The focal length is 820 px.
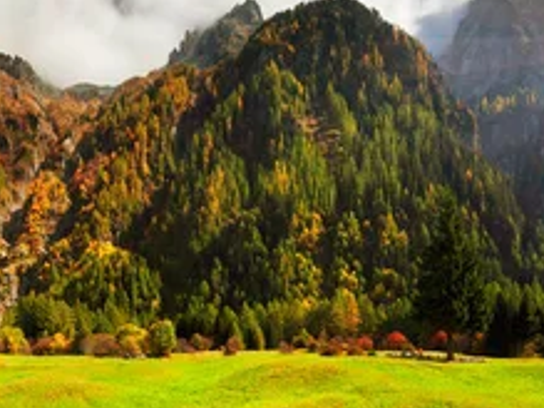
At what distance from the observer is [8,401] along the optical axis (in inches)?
2285

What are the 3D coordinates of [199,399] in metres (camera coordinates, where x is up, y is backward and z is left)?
(-15.56, -65.97, 5.89)

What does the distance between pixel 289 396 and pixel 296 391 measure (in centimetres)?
232

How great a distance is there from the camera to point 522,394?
69121 millimetres

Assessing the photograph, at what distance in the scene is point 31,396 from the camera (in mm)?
58989

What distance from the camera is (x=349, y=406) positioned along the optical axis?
56640 millimetres

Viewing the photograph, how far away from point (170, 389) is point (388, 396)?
2045cm

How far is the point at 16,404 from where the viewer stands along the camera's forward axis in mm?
57410

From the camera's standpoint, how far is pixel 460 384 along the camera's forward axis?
2987 inches

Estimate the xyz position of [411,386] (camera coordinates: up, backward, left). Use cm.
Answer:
(-1453, -6795, -1081)

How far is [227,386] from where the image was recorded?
7137 centimetres

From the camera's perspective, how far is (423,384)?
74.8 meters

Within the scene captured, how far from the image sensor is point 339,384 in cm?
6841

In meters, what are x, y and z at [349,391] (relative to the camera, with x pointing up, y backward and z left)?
(-14.33, -64.64, -5.66)
